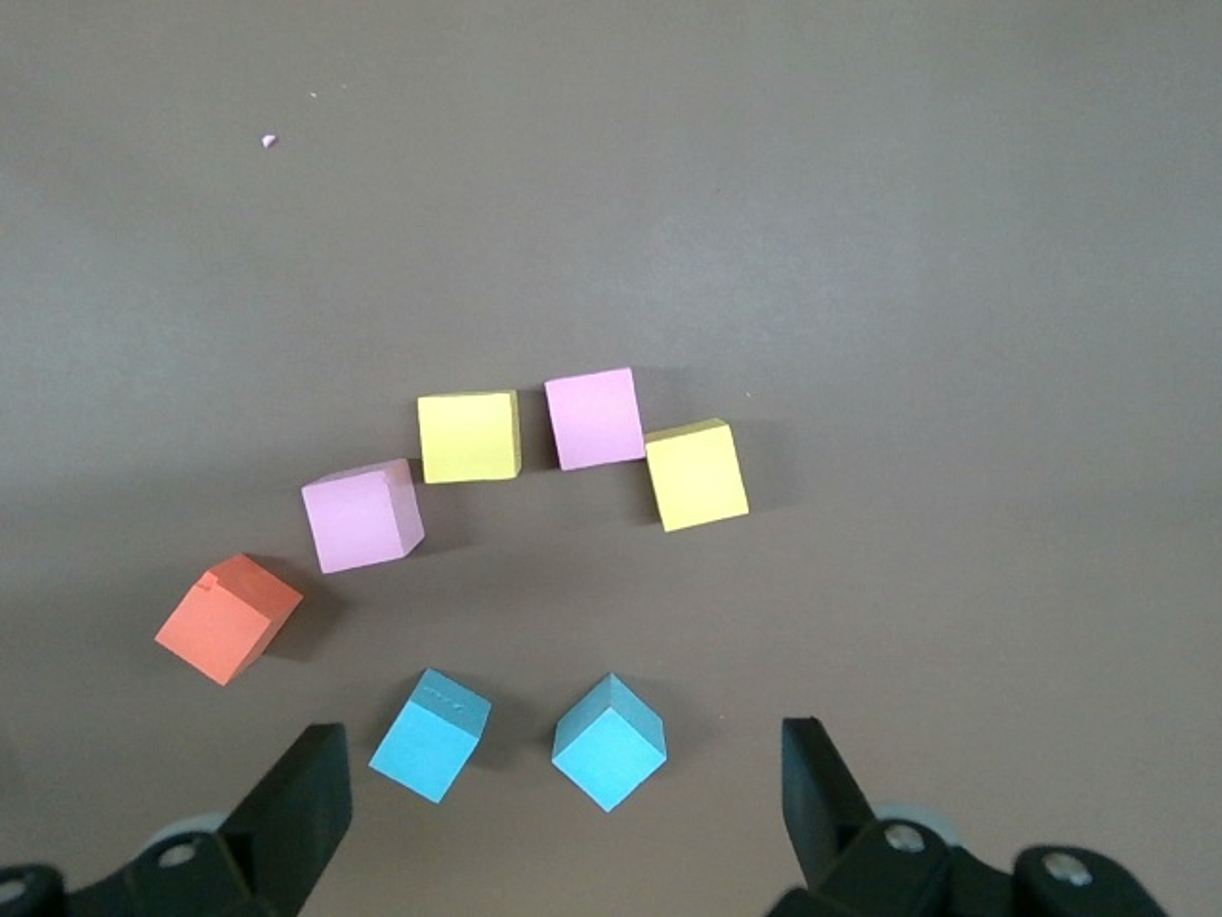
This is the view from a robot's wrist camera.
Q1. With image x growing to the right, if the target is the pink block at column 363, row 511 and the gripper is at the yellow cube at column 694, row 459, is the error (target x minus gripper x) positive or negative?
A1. negative

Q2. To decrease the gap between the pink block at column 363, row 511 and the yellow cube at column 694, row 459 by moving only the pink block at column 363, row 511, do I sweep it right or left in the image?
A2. right

